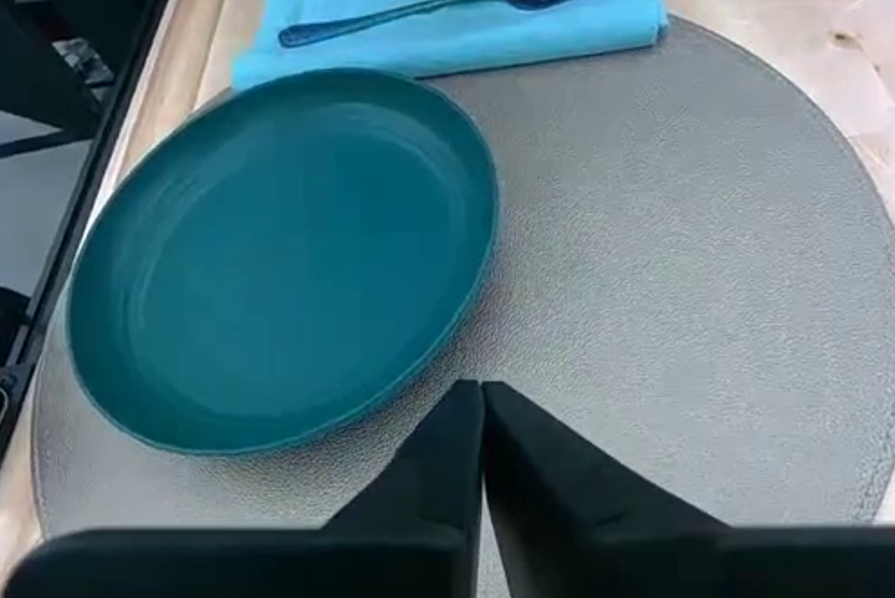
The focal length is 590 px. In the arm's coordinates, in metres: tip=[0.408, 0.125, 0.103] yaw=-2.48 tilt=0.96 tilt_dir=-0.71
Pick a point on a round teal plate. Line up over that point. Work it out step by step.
Round teal plate: at (280, 270)
Where the gripper would land: (539, 522)
Gap right in the image ~ -0.106 m
Gap up in the image ~ 0.114 m
Image right, in the arm's axes = (cos(yaw), sin(yaw)) = (cos(-2.48), sin(-2.48)) = (-0.789, -0.614)
Image up, in the arm's axes = (-sin(yaw), cos(yaw)) = (0.614, -0.789)
Move = gap right * image right + gap up * image up = -0.106 * (-0.789, -0.614) + 0.114 * (0.614, -0.789) = (0.154, -0.025) m
Target = tip + move = (0.408, 0.125) + (0.154, -0.025) = (0.562, 0.100) m
Distance to move = sqrt(0.154**2 + (-0.025)**2) = 0.156 m
Lined up before moving (within 0.02 m)? 0.156 >= 0.02, so no
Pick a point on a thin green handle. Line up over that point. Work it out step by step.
Thin green handle: at (300, 35)
Where the gripper would land: (539, 522)
Gap right in the image ~ -0.113 m
Gap up in the image ~ 0.287 m
Image right, in the arm's axes = (cos(yaw), sin(yaw)) = (cos(-2.48), sin(-2.48)) = (-0.789, -0.614)
Image up, in the arm's axes = (-sin(yaw), cos(yaw)) = (0.614, -0.789)
Move = gap right * image right + gap up * image up = -0.113 * (-0.789, -0.614) + 0.287 * (0.614, -0.789) = (0.265, -0.157) m
Target = tip + move = (0.408, 0.125) + (0.265, -0.157) = (0.673, -0.032) m
Distance to move = sqrt(0.265**2 + (-0.157)**2) = 0.308 m
Lined up before moving (within 0.02 m)? 0.308 >= 0.02, so no
